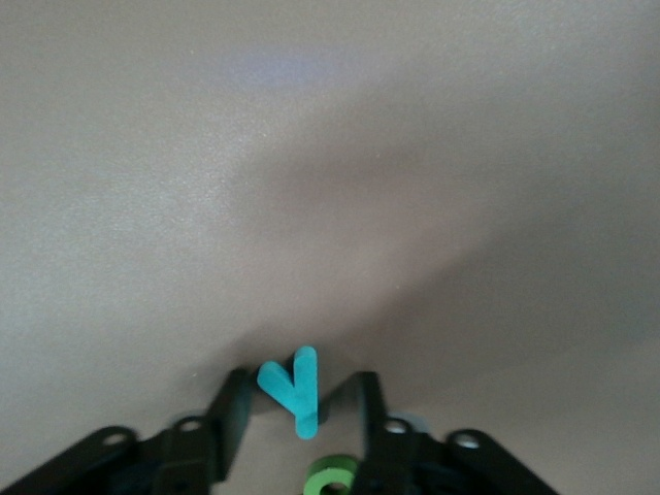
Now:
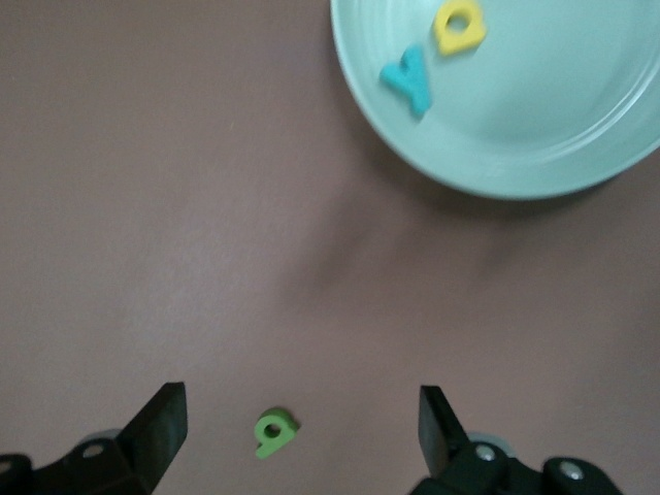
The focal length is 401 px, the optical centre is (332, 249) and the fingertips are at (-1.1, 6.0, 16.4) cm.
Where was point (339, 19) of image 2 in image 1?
out of view
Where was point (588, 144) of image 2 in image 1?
out of view
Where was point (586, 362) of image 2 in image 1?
out of view
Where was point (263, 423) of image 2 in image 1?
[317, 482]
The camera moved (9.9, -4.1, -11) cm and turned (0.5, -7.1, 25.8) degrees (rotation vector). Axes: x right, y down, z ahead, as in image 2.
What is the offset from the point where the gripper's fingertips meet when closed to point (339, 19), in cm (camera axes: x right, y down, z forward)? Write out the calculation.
In image 1: out of view, so can't triangulate
Depth by eye ~ 19.6 cm
Right of the camera ~ 0.4 cm
Down from the camera ~ -11.4 cm
Offset = (right, down, depth) - fingertips = (0.4, -11.4, 19.6) - (-1.1, 6.0, 16.4) = (1.5, -17.4, 3.2) cm
Between the fingers? no
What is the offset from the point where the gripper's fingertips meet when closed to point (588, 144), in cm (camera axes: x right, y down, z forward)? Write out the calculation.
In image 1: out of view, so can't triangulate
Depth by eye ~ 21.6 cm
Right of the camera ~ 14.0 cm
Down from the camera ~ -5.7 cm
Offset = (right, down, depth) - fingertips = (14.0, -5.7, 21.6) - (-1.1, 6.0, 16.4) = (15.1, -11.7, 5.2) cm
Between the fingers? no
